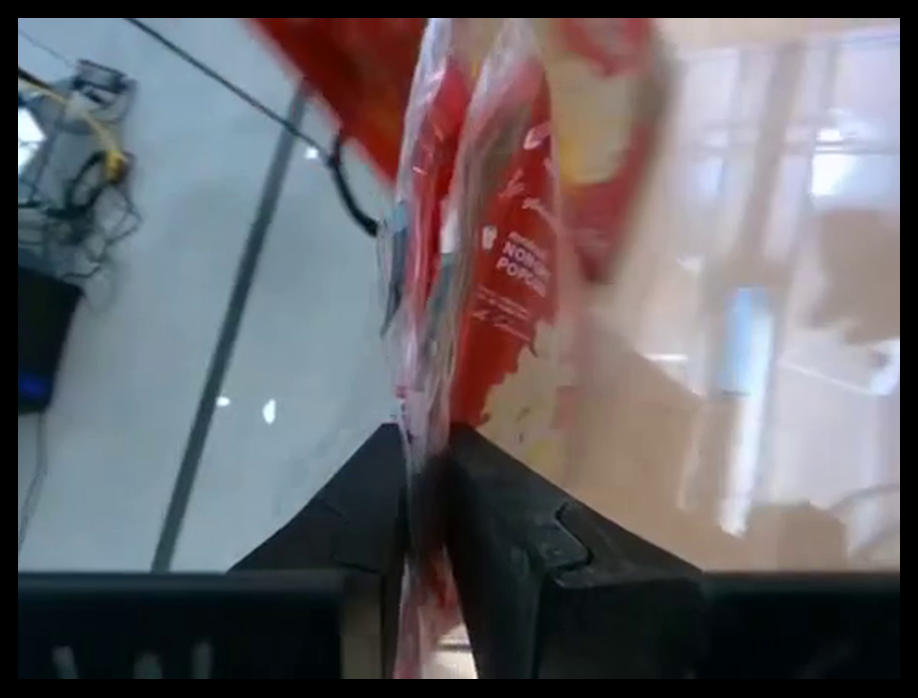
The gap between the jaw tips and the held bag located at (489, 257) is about 38 mm.
